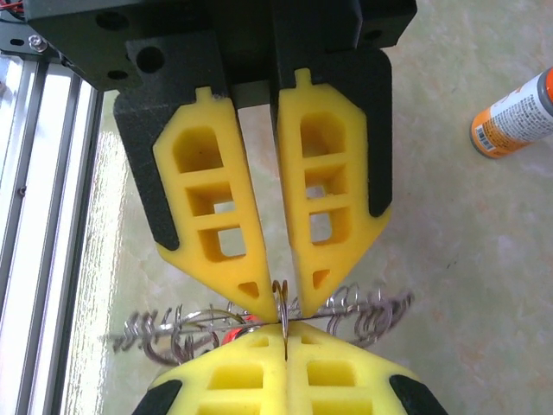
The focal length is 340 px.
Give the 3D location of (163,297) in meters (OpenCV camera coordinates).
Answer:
(-0.095, 0.074, 0.277)

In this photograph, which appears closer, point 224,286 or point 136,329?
point 224,286

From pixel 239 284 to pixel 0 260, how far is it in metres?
0.28

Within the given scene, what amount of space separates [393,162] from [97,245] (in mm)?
283

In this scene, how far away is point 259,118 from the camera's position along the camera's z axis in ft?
1.06

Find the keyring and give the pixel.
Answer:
[367, 304]

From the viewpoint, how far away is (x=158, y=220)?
3.22 inches

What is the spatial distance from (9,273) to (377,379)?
0.31 metres

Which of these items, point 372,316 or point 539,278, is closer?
point 372,316

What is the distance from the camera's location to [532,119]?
289 mm

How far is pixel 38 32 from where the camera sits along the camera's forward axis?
73 millimetres

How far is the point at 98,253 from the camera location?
10.87 inches

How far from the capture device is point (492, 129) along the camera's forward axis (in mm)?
327

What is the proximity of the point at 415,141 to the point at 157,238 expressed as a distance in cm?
32.3

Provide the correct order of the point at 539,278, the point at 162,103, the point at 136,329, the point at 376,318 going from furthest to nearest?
the point at 539,278 > the point at 376,318 > the point at 136,329 > the point at 162,103

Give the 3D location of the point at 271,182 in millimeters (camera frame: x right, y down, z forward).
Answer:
(-7, -23, 312)

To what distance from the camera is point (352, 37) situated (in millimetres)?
76

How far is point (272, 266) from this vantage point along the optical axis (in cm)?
29.7
